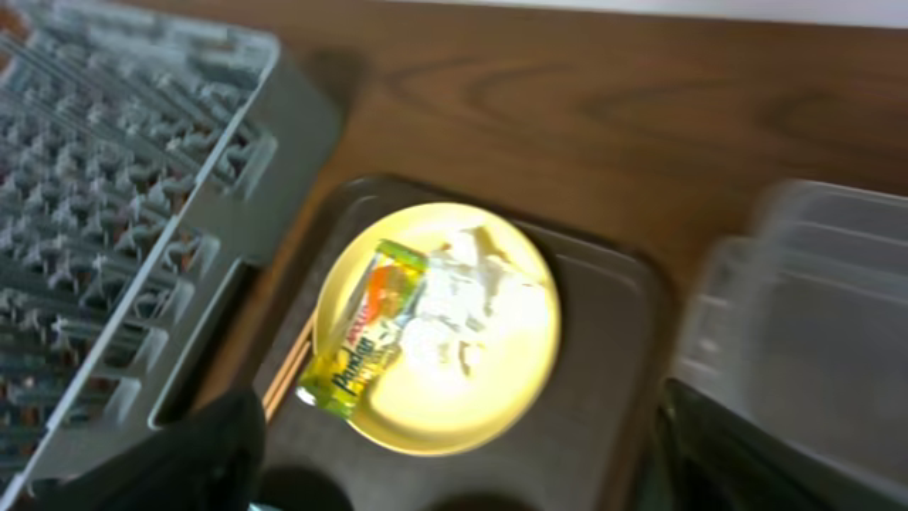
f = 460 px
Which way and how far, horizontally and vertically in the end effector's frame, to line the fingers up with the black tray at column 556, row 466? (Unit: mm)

Right: 70mm, then down: 182mm

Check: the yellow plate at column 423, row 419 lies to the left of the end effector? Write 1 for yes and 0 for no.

1

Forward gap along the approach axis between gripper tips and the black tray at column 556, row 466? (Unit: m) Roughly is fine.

0.15m

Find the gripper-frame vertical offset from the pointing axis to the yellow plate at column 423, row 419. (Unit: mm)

Down: 175mm

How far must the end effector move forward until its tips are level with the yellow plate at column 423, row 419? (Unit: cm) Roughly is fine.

18cm

